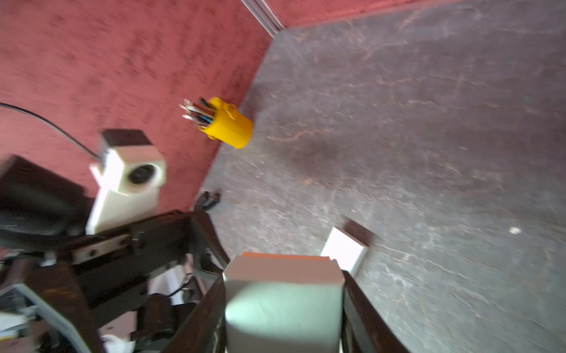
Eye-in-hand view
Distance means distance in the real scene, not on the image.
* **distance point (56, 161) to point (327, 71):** 25.9 inches
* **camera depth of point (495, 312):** 7.9 inches
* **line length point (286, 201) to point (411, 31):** 14.4 inches
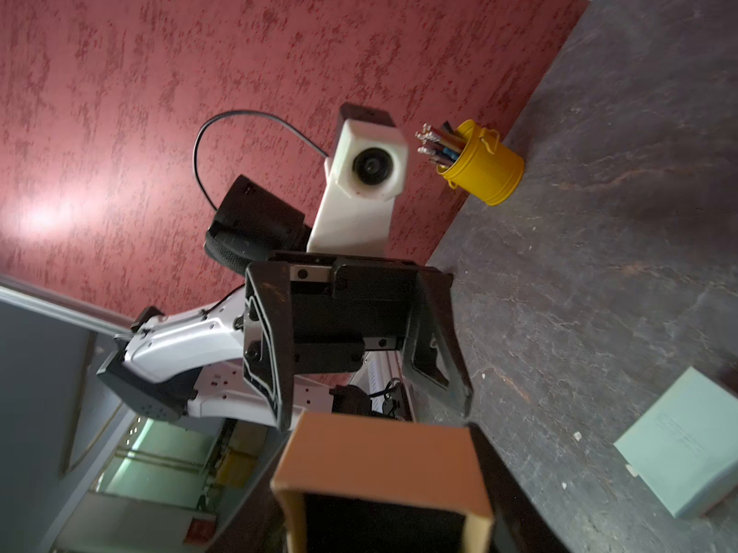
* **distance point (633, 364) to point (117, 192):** 33.4 inches
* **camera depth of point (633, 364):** 10.7 inches
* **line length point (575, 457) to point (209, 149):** 27.8 inches
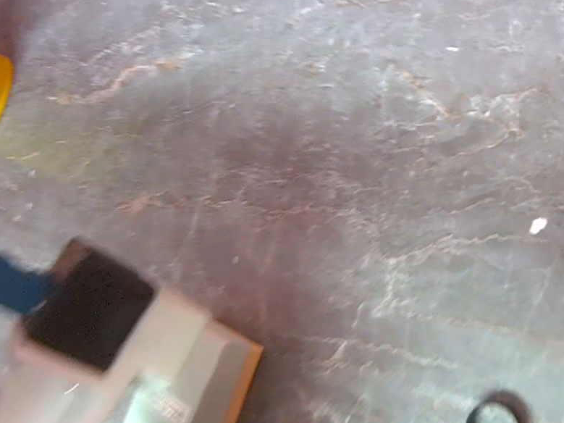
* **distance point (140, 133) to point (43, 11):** 9.6 inches
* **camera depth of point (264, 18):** 13.4 inches
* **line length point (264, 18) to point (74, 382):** 9.8 inches
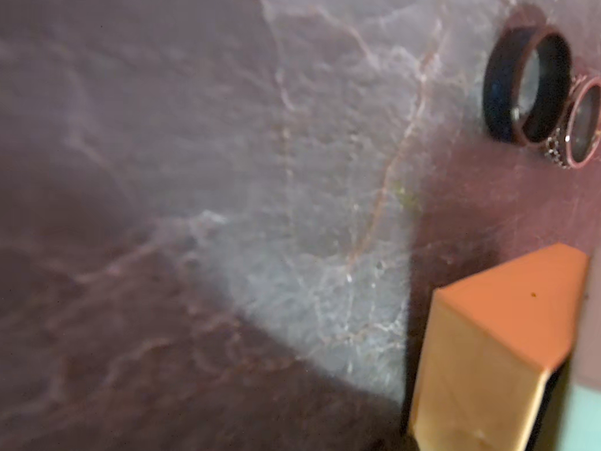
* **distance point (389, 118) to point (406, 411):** 2.6 inches
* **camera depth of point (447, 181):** 3.0 inches
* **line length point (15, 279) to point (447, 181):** 2.6 inches
